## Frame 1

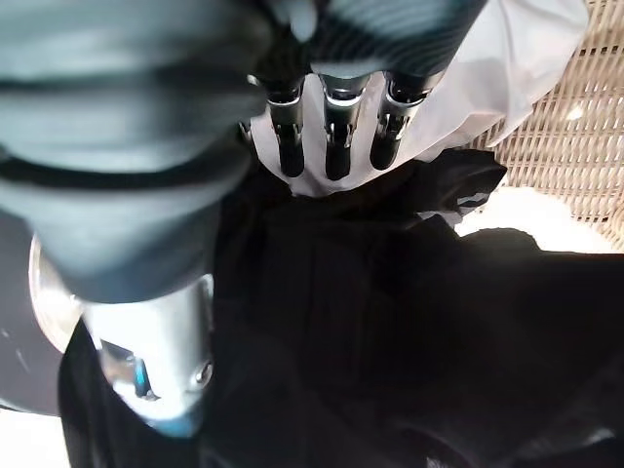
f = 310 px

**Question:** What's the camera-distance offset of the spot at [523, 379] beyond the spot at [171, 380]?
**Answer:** 2 centimeters

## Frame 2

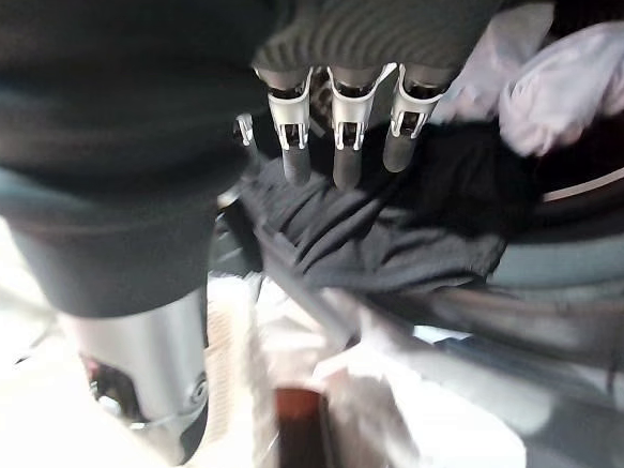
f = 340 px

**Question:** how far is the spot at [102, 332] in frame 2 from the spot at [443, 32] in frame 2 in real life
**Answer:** 9 centimeters

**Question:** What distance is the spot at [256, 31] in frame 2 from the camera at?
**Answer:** 5 centimeters

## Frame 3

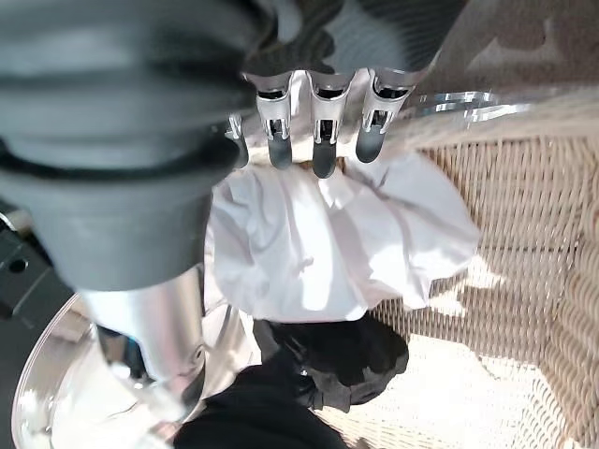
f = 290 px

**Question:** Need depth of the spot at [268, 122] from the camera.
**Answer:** 14 centimeters

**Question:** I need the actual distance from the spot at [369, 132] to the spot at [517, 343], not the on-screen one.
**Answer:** 28 centimeters

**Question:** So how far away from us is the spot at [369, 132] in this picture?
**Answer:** 14 centimeters

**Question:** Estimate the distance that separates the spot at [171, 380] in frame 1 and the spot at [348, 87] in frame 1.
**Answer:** 11 centimeters

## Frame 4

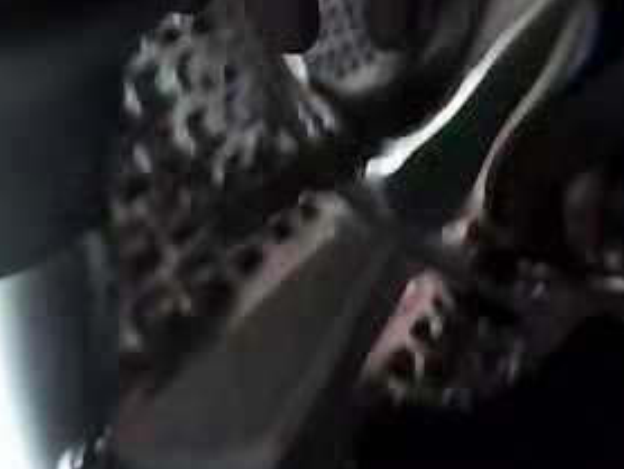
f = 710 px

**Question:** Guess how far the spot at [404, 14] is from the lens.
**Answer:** 13 centimeters

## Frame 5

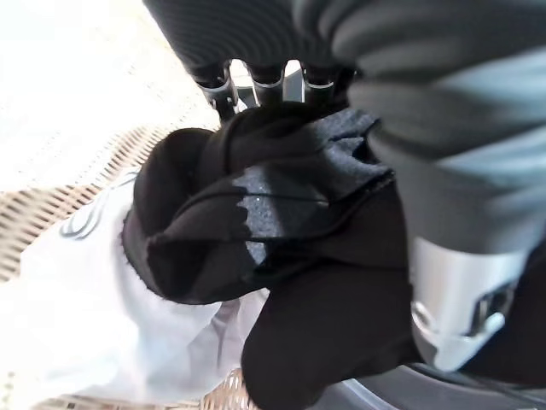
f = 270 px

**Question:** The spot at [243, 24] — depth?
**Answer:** 6 centimeters

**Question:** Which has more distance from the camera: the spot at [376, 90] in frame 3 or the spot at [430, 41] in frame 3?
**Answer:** the spot at [376, 90] in frame 3

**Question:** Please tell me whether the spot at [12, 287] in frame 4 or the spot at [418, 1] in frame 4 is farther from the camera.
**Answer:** the spot at [418, 1] in frame 4

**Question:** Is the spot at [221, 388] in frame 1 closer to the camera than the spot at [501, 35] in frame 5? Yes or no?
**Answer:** no

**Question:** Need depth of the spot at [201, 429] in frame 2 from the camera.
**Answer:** 9 centimeters

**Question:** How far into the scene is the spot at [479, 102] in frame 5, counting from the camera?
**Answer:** 4 centimeters

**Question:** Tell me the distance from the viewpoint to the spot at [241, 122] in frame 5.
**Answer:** 11 centimeters

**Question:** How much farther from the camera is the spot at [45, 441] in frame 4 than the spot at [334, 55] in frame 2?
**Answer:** 2 centimeters

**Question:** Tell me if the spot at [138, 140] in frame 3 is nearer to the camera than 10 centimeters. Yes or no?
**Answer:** yes

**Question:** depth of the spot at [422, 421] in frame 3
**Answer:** 37 centimeters

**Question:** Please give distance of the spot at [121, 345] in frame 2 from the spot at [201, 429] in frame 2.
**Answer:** 4 centimeters

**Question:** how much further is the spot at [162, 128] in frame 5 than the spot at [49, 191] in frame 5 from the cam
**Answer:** 7 centimeters

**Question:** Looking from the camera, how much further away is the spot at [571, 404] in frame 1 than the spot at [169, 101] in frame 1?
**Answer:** 5 centimeters

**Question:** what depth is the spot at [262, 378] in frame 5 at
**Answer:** 11 centimeters

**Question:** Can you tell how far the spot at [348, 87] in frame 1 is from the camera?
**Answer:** 11 centimeters

